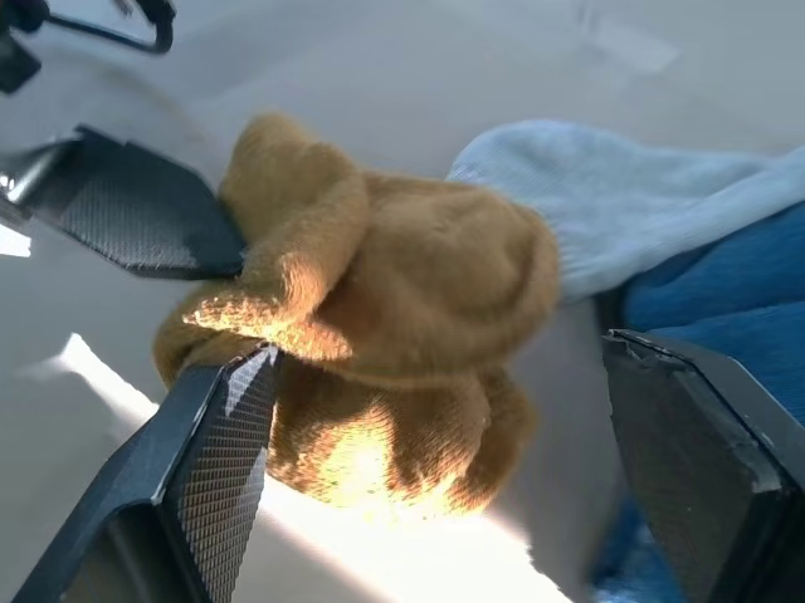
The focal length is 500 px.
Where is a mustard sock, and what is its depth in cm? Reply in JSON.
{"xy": [376, 327], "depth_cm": 9.1}
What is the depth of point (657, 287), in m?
0.16
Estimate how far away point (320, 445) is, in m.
0.10
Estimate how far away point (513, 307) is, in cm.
9.8
